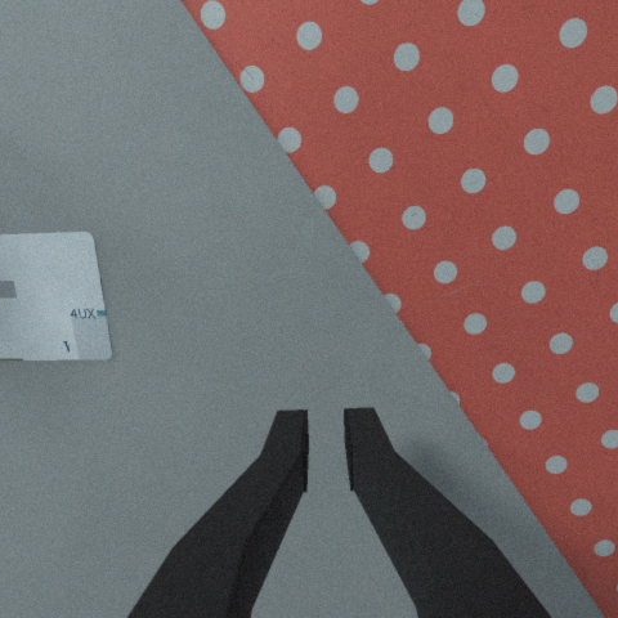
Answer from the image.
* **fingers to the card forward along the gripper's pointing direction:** 3.8 centimeters.
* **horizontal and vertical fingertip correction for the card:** 13.3 centimeters to the left, 3.8 centimeters up.
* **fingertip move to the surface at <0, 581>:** 16.6 centimeters to the left, 11.3 centimeters down, 5.0 centimeters forward.
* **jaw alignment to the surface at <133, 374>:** 8.3 centimeters to the left, 0.4 centimeters up.
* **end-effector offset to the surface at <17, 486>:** 14.6 centimeters to the left, 5.5 centimeters down, 4.5 centimeters forward.
